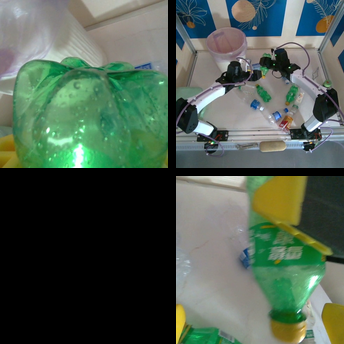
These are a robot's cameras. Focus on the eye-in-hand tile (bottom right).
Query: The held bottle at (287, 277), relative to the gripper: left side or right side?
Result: Right.
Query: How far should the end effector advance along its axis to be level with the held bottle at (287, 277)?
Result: That'd be 1.3 cm.
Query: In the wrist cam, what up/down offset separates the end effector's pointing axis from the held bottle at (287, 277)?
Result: Target offset 1.9 cm up.
